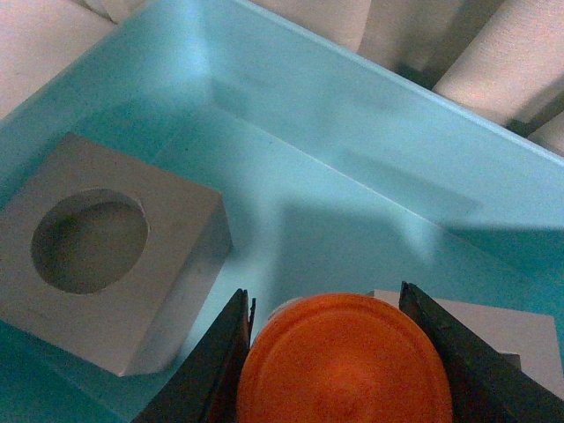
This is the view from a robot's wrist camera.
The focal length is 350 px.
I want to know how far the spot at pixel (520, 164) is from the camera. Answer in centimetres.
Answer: The depth is 17.6 centimetres.
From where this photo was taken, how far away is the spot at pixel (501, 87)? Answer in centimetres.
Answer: The depth is 16.9 centimetres.
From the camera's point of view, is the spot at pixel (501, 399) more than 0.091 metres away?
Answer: no
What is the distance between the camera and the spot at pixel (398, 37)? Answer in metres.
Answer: Roughly 0.194 metres from the viewpoint.
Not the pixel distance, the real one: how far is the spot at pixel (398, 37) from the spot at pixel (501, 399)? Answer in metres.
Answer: About 0.189 metres.
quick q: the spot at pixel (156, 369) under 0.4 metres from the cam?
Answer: yes
